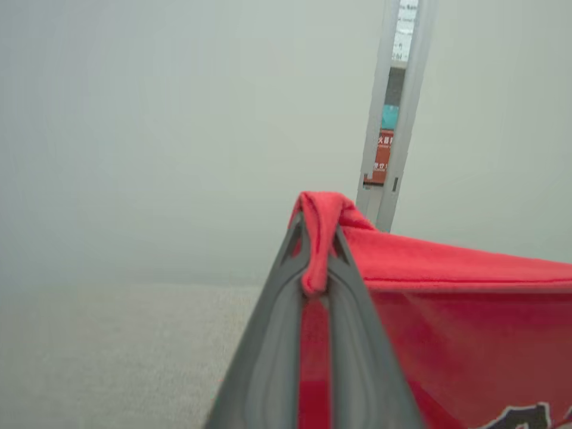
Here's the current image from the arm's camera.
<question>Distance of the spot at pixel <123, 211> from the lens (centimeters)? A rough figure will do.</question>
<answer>approx. 64 centimeters</answer>
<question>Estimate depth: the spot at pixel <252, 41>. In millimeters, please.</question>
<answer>approx. 542 millimeters</answer>
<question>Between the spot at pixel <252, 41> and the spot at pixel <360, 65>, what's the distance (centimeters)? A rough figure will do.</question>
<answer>approx. 22 centimeters</answer>
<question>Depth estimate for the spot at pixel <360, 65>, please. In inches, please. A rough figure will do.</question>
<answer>approx. 22 inches</answer>
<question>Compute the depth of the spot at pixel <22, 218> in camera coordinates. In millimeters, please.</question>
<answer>approx. 629 millimeters</answer>
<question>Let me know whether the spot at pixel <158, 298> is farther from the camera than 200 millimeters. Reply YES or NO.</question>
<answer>YES</answer>
